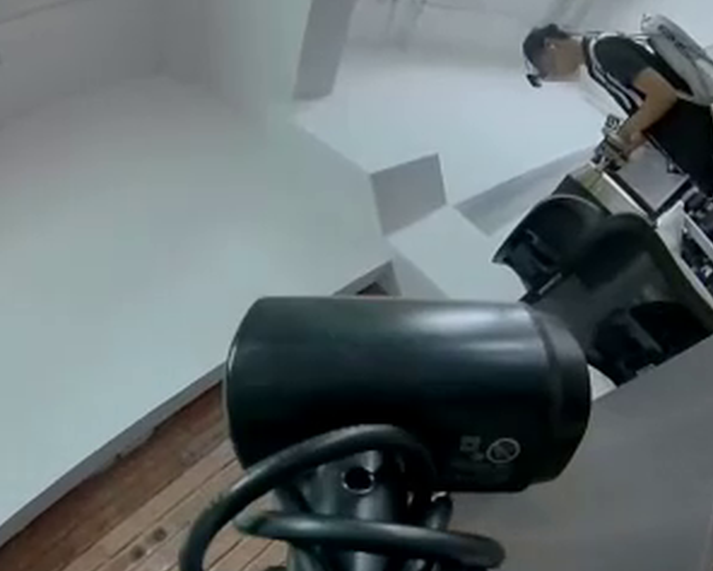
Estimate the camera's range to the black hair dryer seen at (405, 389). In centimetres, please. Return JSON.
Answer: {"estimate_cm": 10}
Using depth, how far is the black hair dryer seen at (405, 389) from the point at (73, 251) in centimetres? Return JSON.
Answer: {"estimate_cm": 123}
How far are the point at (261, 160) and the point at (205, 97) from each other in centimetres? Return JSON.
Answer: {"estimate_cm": 59}
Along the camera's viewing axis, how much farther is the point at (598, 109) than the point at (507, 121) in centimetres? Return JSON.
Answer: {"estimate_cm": 140}
